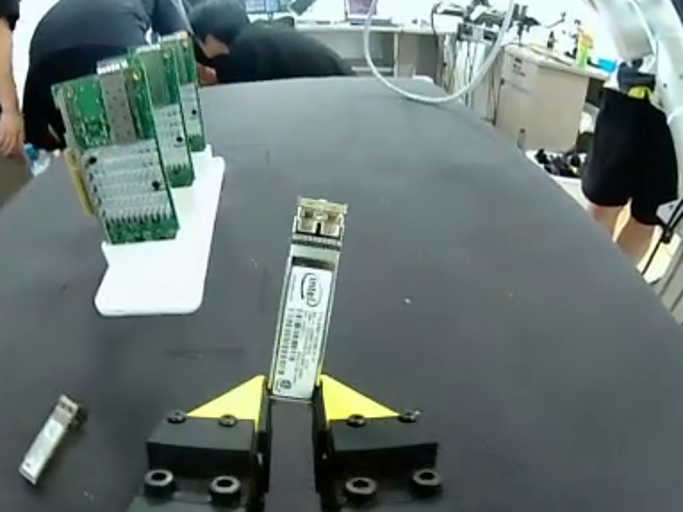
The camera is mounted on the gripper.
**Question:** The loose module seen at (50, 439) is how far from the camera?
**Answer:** 13.6 centimeters from the camera.

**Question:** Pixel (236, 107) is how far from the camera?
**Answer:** 57.4 centimeters from the camera.

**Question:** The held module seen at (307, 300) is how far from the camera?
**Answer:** 10.5 centimeters from the camera.

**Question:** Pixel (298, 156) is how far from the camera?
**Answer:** 42.0 centimeters from the camera.

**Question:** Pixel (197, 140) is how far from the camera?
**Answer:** 33.9 centimeters from the camera.

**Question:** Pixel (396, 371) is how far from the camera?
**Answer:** 20.3 centimeters from the camera.

